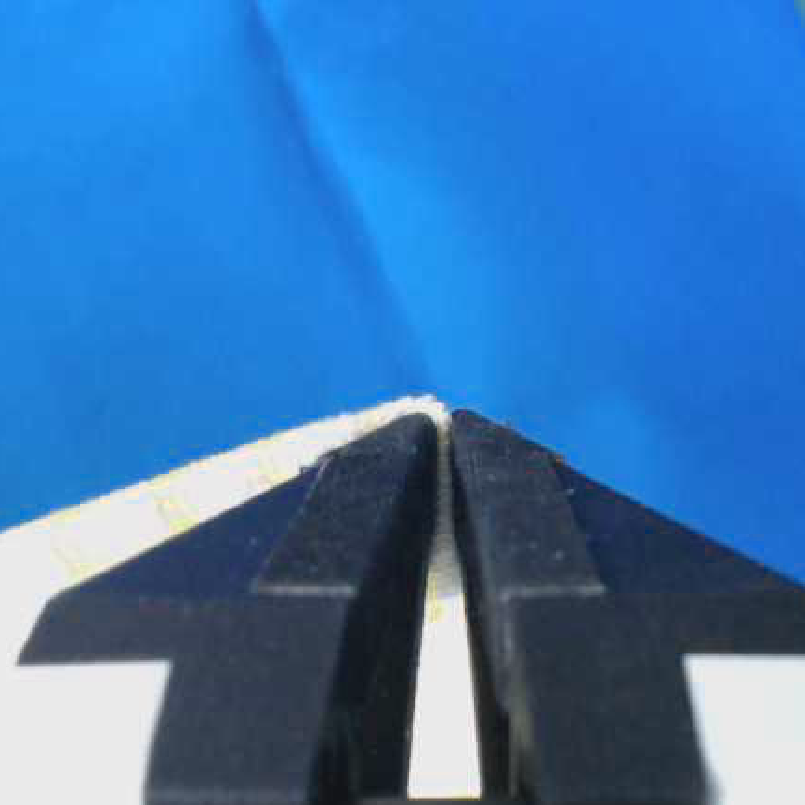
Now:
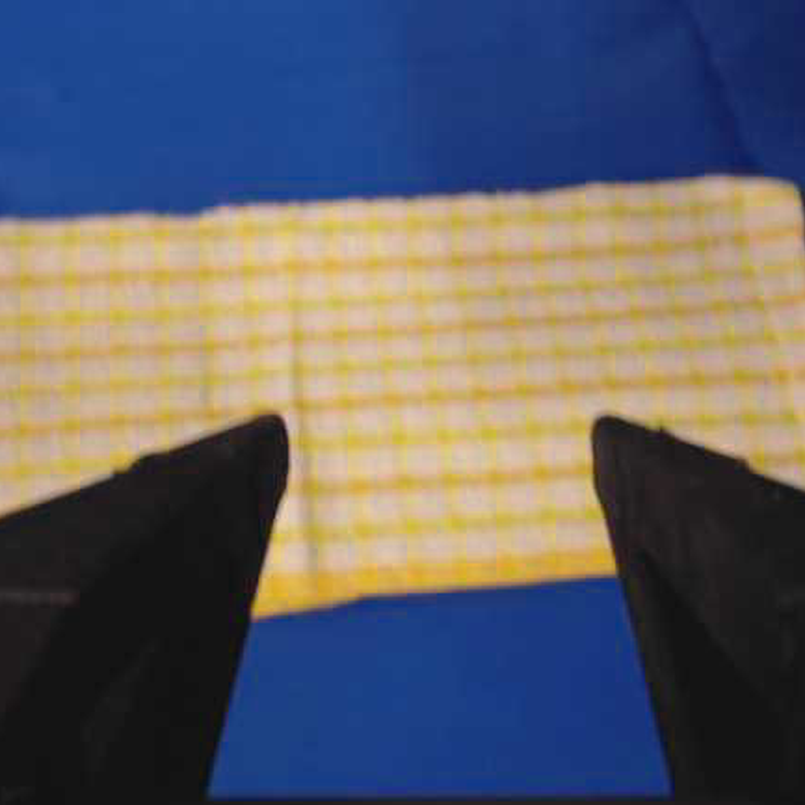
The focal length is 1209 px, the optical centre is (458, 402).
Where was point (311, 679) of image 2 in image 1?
out of view
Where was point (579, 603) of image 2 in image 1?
out of view
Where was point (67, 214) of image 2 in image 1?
out of view
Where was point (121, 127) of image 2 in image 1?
out of view
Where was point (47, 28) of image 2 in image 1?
out of view
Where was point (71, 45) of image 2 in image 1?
out of view
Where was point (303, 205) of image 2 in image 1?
out of view
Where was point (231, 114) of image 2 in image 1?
out of view
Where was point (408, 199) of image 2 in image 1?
out of view
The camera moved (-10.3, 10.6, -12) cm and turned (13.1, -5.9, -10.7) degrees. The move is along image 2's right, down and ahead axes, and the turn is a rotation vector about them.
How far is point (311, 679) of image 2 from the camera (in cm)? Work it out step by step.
In image 1: out of view, so can't triangulate
Estimated depth ≈ 33.3 cm
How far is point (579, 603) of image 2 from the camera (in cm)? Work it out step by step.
In image 1: out of view, so can't triangulate
Estimated depth ≈ 34.6 cm
